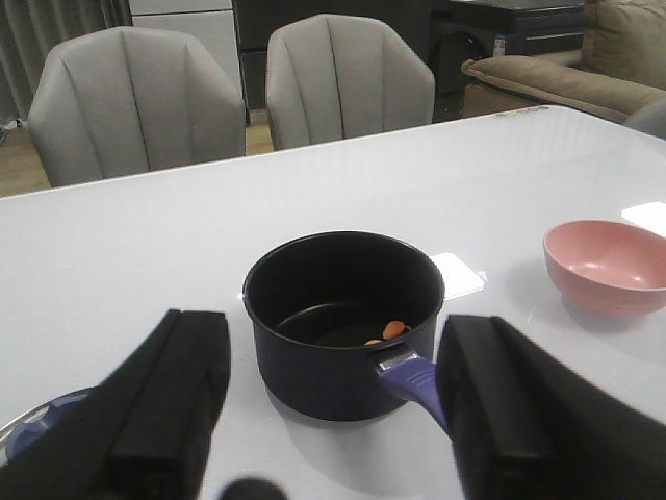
the spot at (x=310, y=157) further from lens than the pot located at (x=333, y=386)
[1] Yes
[2] No
Answer: [1]
Compared with the spot at (x=506, y=147), is the spot at (x=178, y=151) farther from the camera?
[1] Yes
[2] No
Answer: [1]
How far does the camera sit from the spot at (x=113, y=409)?
[1] 0.080 metres
[2] 0.122 metres
Answer: [1]
What's the camera depth reading for the spot at (x=600, y=116)?
[1] 1.398 metres
[2] 0.656 metres
[3] 2.979 metres
Answer: [1]
0.6 metres — is the spot at (x=486, y=148) closer than that to the camera?
[1] No
[2] Yes
Answer: [1]
What is the direct line distance between the pot located at (x=333, y=386) and the spot at (x=113, y=409)?
[1] 0.319 metres
[2] 0.149 metres
Answer: [1]
Where along the depth axis is the spot at (x=281, y=266), counting from the camera?
[1] 0.481 metres
[2] 0.941 metres
[3] 0.246 metres
Answer: [1]
